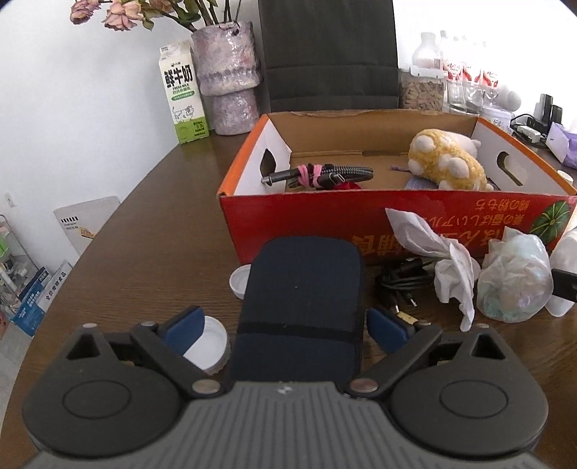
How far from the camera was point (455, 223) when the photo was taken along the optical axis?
0.17 m

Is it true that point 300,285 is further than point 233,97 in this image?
No

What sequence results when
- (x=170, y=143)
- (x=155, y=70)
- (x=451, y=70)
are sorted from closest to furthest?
(x=451, y=70) → (x=155, y=70) → (x=170, y=143)

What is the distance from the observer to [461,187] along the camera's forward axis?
0.740 ft

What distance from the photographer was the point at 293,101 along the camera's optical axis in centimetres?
47.6

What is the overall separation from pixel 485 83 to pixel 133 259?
30.58 inches

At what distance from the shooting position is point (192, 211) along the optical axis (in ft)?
1.02

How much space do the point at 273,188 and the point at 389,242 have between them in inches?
4.96

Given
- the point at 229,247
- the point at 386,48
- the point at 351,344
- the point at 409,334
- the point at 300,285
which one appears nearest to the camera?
the point at 409,334

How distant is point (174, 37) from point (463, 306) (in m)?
0.73

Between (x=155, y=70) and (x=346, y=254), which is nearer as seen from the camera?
(x=346, y=254)

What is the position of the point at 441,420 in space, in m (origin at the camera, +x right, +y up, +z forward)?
(0.033, -0.038, 0.041)

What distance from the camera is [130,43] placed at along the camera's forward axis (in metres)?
0.46

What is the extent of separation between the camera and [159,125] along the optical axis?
24.51 inches

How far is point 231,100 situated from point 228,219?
407 mm

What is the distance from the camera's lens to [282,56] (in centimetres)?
42.2

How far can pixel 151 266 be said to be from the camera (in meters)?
0.24

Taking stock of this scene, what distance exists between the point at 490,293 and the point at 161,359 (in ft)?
0.63

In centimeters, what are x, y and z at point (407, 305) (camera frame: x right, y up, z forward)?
(8.4, -4.4, 17.0)

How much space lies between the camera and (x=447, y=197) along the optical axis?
0.512 feet

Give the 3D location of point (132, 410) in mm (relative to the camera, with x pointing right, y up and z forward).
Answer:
(-34, -37, 44)

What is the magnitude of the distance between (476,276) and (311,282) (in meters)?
0.12

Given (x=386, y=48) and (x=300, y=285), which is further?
(x=386, y=48)
